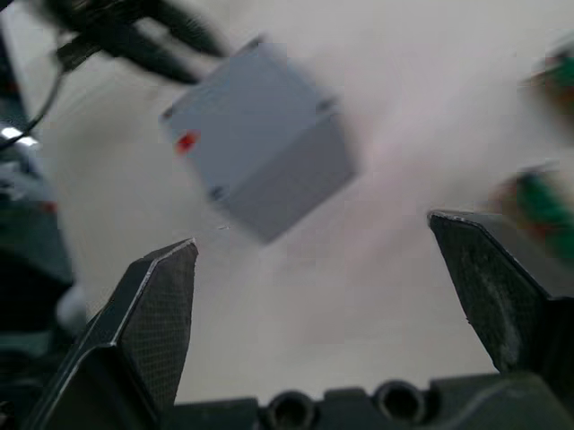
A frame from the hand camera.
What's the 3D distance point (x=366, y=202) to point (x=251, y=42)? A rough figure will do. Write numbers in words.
one hundred seven millimetres

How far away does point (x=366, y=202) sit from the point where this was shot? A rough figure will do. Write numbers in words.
one hundred eighty-seven millimetres

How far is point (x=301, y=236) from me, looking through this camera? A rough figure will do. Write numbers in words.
one hundred ninety millimetres

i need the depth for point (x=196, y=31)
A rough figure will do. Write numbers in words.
two hundred thirty-three millimetres

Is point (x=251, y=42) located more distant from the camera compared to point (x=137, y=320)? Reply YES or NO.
YES

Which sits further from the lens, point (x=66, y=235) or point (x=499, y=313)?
point (x=66, y=235)

